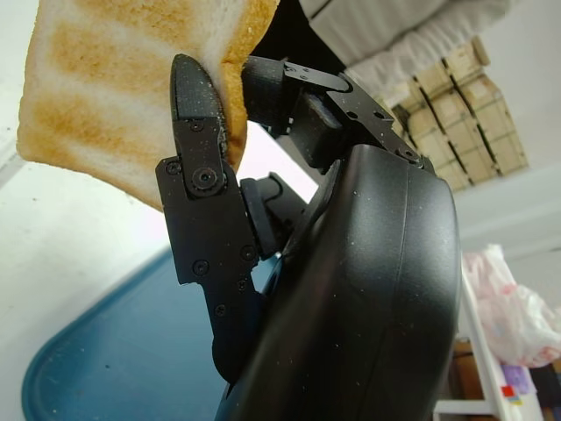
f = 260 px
[request] What's the camera depth reading for point column 480, row 99?
[reply] 234 cm
[request] What distance separates point column 51, row 199 from the camera?
[reply] 20 cm
[request] Need depth of point column 484, row 45 from the camera.
[reply] 226 cm
[request] Need depth of point column 543, row 47 from the camera.
[reply] 219 cm
[request] camera to point column 499, row 132 distance pls
[reply] 252 cm
[request] Find the real distance, not the image one, between point column 543, row 47 and point column 484, row 45.
[reply] 51 cm
